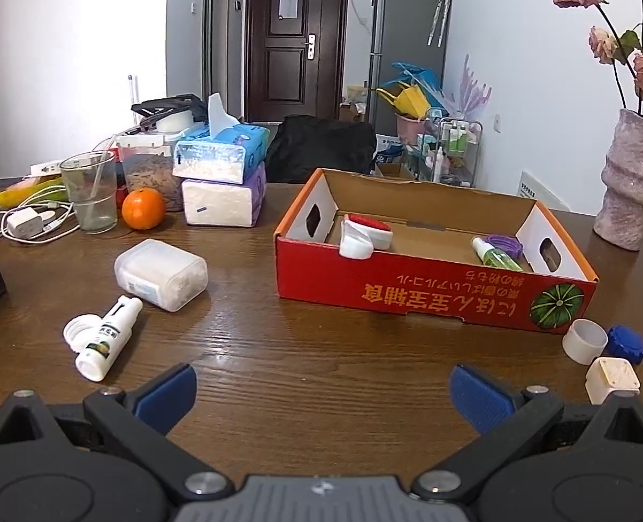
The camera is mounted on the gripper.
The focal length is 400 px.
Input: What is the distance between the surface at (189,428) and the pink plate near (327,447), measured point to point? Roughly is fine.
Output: can't see any pink plate
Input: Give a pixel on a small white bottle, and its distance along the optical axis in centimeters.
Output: (104,342), 30 cm
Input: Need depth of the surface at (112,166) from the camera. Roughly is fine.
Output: 51 cm
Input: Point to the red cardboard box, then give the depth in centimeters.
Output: (433,294), 37 cm
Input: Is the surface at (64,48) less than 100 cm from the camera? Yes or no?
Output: no
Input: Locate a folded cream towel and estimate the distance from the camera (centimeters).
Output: not found
